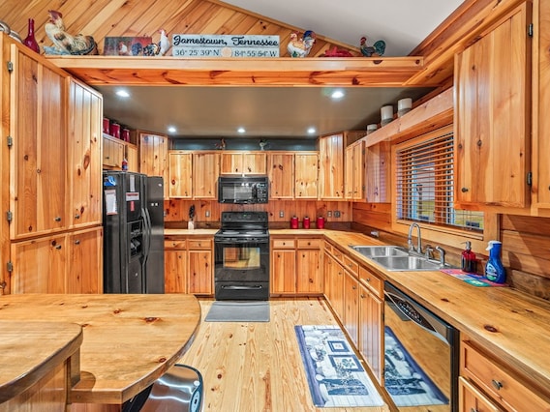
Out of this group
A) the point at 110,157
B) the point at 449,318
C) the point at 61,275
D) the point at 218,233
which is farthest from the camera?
the point at 218,233

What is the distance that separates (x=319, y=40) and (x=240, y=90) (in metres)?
0.85

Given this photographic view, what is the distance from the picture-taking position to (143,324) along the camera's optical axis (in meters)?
0.99

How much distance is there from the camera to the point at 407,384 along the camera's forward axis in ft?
5.27

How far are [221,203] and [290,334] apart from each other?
218 cm

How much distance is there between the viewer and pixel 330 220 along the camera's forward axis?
4.46 metres

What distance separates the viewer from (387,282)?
5.97 feet

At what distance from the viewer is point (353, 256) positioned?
2.47 m

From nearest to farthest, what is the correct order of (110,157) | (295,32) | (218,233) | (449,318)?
1. (449,318)
2. (295,32)
3. (110,157)
4. (218,233)

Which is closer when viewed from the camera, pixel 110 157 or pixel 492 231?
pixel 492 231

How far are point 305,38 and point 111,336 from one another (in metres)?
2.38

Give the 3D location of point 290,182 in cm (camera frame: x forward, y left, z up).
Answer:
(416, -24, 37)

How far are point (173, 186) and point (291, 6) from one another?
110 inches

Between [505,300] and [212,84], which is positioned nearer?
[505,300]

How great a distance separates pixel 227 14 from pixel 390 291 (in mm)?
2615

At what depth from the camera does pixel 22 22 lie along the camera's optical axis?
2.14 metres

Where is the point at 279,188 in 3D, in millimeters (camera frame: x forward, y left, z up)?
(4149, -58, 279)

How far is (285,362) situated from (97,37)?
3.31 metres

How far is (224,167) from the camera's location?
4.05 metres

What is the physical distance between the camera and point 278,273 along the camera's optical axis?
12.6 feet

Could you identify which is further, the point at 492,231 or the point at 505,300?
the point at 492,231

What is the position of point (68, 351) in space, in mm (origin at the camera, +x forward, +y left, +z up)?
(588, 475, -334)

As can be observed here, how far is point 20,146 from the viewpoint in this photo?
1.39m
